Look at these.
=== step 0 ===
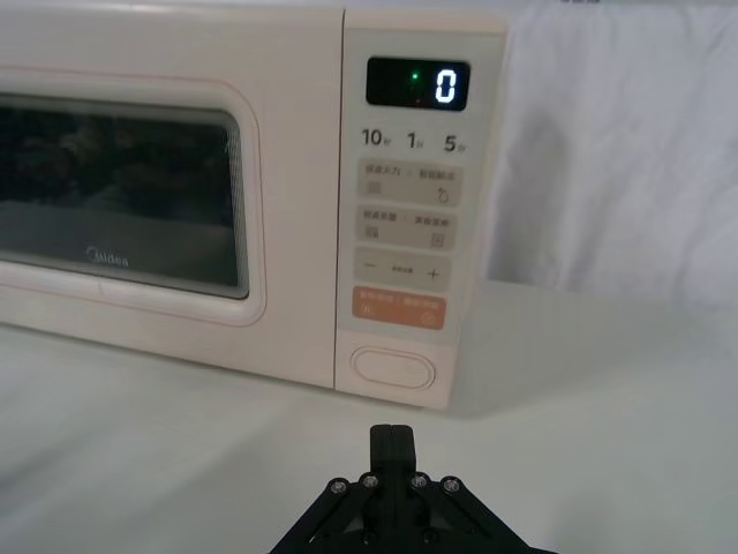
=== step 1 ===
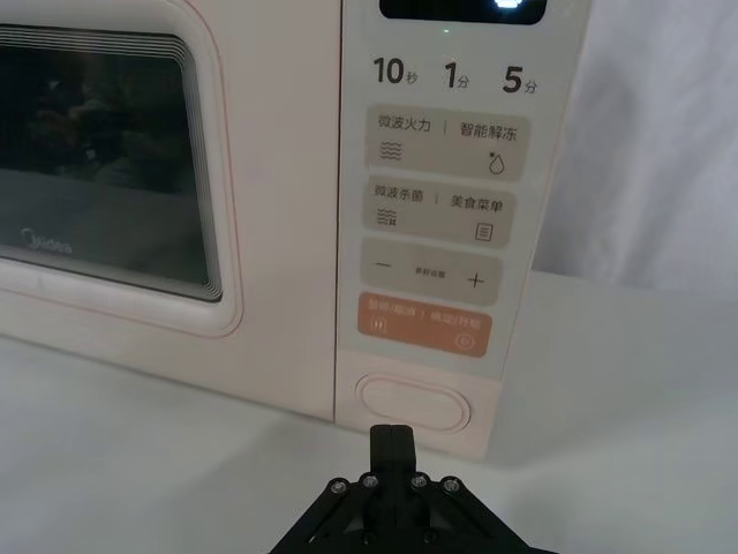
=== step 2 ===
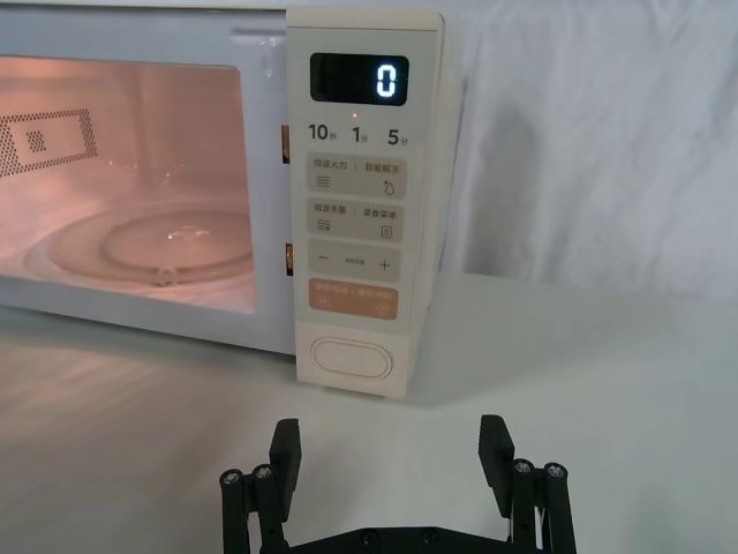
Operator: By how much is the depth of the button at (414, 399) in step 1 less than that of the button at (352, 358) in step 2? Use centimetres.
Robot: 9.0 cm
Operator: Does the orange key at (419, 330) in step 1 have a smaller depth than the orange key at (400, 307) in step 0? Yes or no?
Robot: Yes
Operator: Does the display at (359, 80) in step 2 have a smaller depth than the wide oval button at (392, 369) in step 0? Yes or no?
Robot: Yes
